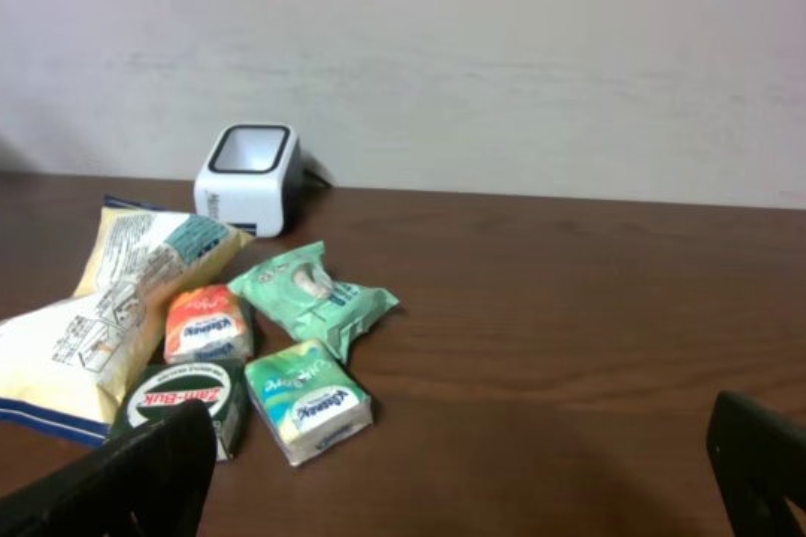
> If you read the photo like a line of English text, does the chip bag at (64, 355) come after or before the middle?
before
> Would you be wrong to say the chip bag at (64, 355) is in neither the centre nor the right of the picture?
no
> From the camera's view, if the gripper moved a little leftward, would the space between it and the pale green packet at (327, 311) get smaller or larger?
smaller
